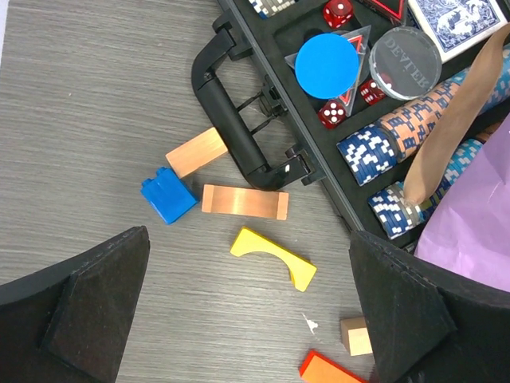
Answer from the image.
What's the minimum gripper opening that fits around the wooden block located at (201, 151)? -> about 1.0 inches
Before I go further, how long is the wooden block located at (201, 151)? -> about 1.9 inches
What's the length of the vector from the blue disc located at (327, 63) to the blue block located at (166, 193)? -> about 6.7 inches
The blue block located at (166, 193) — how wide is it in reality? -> about 1.2 inches
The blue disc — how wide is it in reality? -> about 1.9 inches
